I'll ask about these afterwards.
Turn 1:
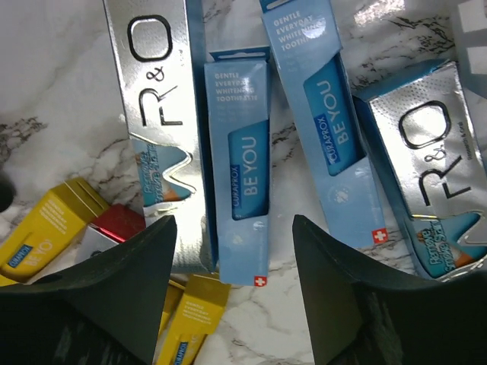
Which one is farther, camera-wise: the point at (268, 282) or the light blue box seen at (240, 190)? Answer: I'd go with the point at (268, 282).
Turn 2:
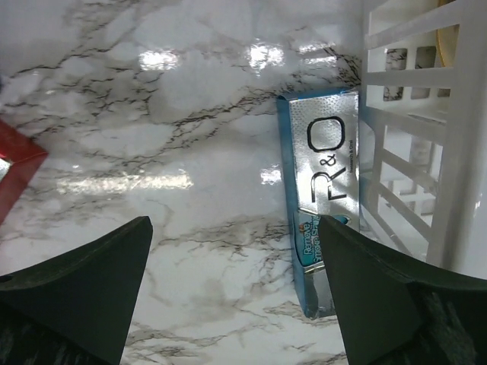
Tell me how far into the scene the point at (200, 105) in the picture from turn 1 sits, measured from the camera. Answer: The depth is 18.1 centimetres.
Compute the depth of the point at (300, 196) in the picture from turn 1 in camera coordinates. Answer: 23.2 centimetres or so.
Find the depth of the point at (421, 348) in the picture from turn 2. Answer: Looks like 6.6 centimetres.
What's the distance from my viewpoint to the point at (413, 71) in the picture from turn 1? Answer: The camera is 16.9 centimetres from the point at (413, 71) in the picture from turn 1.
